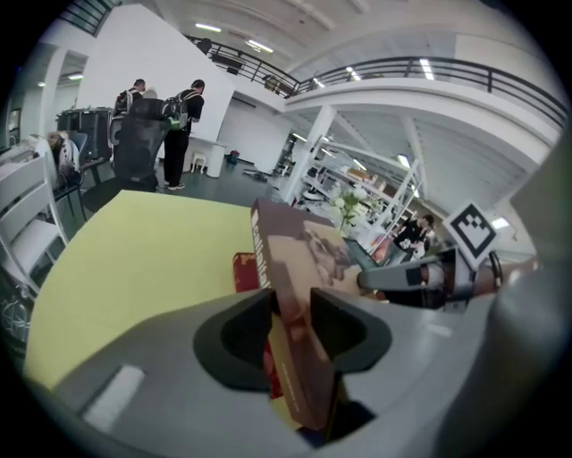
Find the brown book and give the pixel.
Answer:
(299, 260)

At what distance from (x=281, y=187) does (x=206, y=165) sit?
243.7cm

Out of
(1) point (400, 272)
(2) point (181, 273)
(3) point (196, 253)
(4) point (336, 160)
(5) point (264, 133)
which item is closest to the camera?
(1) point (400, 272)

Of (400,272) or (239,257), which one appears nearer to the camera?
(400,272)

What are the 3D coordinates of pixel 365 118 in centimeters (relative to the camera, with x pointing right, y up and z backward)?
(182.0, 240.2, -239.1)

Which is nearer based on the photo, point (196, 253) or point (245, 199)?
point (196, 253)

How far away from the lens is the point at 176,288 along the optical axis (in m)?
0.205

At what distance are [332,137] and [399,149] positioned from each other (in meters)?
2.217

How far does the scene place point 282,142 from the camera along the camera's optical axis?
5552 millimetres

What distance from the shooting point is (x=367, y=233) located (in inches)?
61.93

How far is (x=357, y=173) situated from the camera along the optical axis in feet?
5.632

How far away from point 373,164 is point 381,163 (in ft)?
1.313

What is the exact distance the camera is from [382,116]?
1.940m

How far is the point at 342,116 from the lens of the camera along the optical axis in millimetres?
2802

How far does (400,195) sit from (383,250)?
1.201m

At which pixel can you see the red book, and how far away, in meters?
(246, 271), 0.260 meters

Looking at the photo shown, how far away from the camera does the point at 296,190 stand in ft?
10.139

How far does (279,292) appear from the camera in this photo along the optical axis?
102mm

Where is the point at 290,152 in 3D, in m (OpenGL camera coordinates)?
(0.204, 3.366, -6.082)
